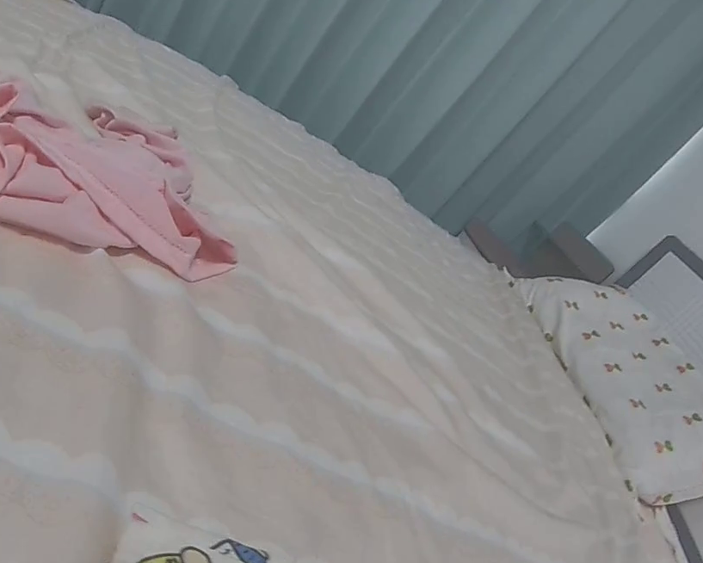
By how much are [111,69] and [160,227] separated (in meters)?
0.441

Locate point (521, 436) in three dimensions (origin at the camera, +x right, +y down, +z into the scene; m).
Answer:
(0.202, 0.171, 0.489)

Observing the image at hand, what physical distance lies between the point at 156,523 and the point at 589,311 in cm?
113.2

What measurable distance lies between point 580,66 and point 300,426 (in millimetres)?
1506

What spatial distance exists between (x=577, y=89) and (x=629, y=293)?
0.644m

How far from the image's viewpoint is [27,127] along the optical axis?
26.8 centimetres

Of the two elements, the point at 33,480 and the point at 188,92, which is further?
the point at 188,92

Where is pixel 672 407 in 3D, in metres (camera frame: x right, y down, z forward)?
(0.671, 0.216, 0.808)

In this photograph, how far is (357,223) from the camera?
690 mm

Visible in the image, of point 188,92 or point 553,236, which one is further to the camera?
point 553,236

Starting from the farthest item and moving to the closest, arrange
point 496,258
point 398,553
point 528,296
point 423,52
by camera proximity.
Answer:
point 496,258
point 423,52
point 528,296
point 398,553

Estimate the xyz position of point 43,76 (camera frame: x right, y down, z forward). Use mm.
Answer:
(-318, -245, 413)

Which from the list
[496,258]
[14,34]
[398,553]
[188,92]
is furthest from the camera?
[496,258]

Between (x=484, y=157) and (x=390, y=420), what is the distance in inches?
50.71

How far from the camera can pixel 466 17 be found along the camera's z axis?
120.6 centimetres

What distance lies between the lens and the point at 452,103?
4.394 feet

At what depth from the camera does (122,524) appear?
0.455 feet

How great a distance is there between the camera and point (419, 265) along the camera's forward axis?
2.405 ft

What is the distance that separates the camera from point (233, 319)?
298 mm

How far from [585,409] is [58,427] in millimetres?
897

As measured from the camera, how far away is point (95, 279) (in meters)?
0.242

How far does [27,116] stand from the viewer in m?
0.284

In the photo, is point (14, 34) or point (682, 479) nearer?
point (14, 34)
